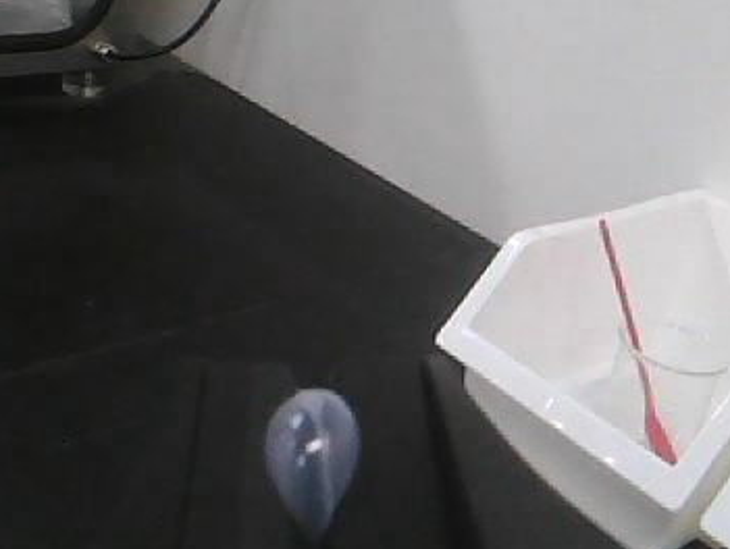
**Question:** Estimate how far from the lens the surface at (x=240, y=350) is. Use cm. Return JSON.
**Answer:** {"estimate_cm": 64.6}

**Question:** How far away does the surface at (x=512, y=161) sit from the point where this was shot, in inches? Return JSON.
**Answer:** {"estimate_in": 32.4}

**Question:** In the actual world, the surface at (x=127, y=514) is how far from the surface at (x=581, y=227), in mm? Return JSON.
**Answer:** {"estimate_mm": 538}

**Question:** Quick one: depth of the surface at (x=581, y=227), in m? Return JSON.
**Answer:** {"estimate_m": 0.604}

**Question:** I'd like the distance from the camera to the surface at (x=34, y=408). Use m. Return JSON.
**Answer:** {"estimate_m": 0.557}

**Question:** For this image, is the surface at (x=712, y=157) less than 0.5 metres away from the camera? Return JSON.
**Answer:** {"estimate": false}

